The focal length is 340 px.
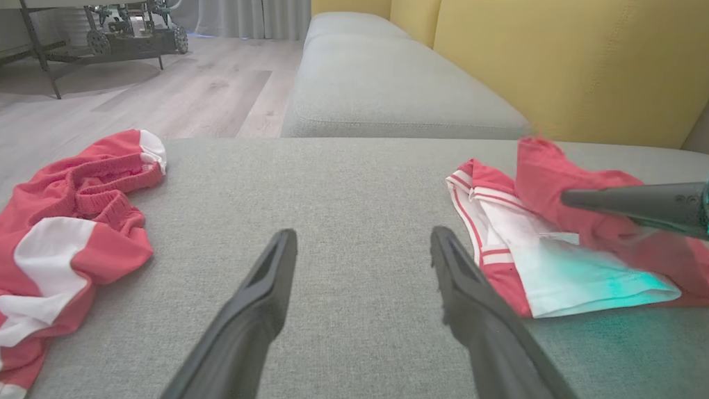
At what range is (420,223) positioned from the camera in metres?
0.332

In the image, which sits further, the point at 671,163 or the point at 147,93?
the point at 147,93

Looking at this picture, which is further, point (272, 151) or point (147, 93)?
point (147, 93)

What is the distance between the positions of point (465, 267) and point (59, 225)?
287 millimetres

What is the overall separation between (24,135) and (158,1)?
1612 mm

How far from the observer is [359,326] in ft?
0.806

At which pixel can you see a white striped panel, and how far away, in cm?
(541,271), 26.3 cm

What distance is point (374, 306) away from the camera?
0.258m

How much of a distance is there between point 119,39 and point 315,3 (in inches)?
55.37

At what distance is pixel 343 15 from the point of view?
7.426 feet

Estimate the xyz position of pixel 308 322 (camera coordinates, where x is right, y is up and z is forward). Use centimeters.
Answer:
(-3.2, -8.7, 24.7)

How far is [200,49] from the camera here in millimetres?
2762

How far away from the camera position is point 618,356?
237 millimetres

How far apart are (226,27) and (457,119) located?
335.2 cm

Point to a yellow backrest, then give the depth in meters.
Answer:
(577, 35), 0.662 meters

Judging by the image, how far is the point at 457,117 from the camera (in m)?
0.729

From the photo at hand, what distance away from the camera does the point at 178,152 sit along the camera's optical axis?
0.457m

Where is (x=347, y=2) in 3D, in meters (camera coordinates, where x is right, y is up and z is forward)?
(-0.052, 1.503, 2.520)

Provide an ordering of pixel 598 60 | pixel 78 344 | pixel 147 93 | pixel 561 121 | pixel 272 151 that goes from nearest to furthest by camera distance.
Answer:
pixel 78 344
pixel 272 151
pixel 598 60
pixel 561 121
pixel 147 93
